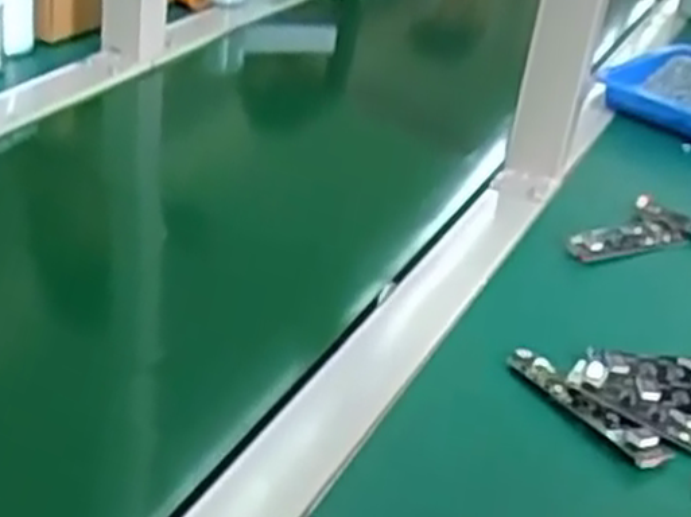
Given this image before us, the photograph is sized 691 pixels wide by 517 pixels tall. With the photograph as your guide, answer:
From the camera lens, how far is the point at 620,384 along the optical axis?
0.53 meters

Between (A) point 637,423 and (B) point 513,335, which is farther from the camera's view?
(B) point 513,335

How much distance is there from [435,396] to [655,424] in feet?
0.34

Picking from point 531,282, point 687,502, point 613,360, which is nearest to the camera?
point 687,502

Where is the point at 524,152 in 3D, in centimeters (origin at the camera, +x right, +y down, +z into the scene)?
(21.0, -12.4, 127.1)

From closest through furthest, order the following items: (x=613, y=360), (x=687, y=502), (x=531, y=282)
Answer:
(x=687, y=502) → (x=613, y=360) → (x=531, y=282)

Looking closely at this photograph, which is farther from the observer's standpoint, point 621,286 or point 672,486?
point 621,286

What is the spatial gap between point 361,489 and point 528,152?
0.88 meters

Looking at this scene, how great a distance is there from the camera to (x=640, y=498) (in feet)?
1.58

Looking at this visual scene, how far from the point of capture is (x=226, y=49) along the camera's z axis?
3.407ft

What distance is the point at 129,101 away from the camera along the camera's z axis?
0.88m

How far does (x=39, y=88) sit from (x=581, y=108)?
1.460 feet

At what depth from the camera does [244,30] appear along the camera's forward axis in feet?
3.42

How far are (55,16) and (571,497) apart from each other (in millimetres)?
607

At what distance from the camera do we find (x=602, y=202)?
752mm

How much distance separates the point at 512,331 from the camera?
0.60 meters

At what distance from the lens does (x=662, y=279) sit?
673mm

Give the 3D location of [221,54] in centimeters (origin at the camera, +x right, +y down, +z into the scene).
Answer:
(-12.3, -20.2, 104.8)

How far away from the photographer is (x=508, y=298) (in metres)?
0.62

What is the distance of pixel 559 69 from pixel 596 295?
1.694 feet

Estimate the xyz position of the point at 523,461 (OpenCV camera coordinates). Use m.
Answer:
(0.082, 0.093, 0.498)

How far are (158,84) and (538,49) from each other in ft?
1.31
